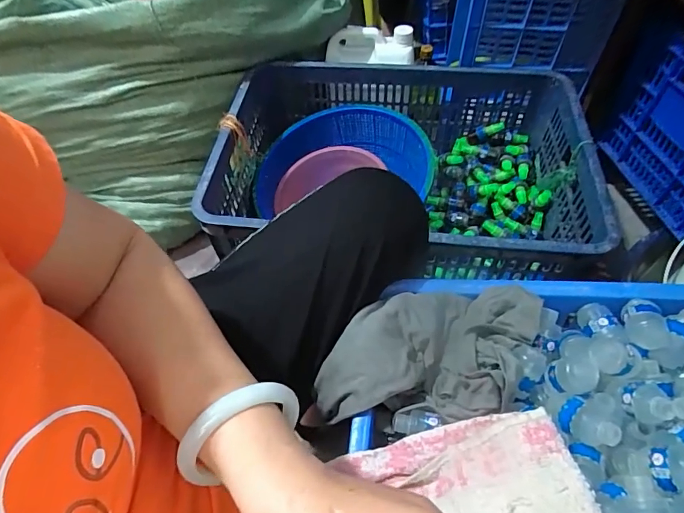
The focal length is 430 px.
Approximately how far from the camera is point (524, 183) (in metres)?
0.830

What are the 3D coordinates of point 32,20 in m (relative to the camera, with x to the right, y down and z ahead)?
(-0.492, -0.375, 0.690)

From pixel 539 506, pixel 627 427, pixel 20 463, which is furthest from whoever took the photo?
pixel 627 427

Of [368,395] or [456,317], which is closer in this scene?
[368,395]

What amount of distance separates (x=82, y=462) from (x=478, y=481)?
0.257 metres

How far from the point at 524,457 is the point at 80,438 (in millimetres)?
280

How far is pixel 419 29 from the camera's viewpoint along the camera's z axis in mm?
1250

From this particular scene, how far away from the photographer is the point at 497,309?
427mm

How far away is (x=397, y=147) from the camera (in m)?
0.934

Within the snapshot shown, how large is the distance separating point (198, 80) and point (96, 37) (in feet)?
0.552

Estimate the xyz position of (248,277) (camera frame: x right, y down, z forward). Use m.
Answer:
(-0.090, 0.020, 0.419)

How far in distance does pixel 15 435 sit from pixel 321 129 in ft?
2.817

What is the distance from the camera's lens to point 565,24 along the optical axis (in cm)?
80.3

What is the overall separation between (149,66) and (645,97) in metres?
0.916

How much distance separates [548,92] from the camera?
82.6 cm

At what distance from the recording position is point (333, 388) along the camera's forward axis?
1.327ft

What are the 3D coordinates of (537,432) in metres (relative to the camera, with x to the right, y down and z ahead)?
(0.143, 0.129, 0.319)

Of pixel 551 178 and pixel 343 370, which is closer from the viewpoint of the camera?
pixel 343 370

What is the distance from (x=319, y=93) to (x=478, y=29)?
1.109 ft

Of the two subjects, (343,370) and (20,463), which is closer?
(20,463)

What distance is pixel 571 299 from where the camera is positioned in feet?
1.424

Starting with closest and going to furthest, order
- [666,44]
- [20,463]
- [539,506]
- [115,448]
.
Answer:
[20,463] < [115,448] < [539,506] < [666,44]

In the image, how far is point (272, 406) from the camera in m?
0.246
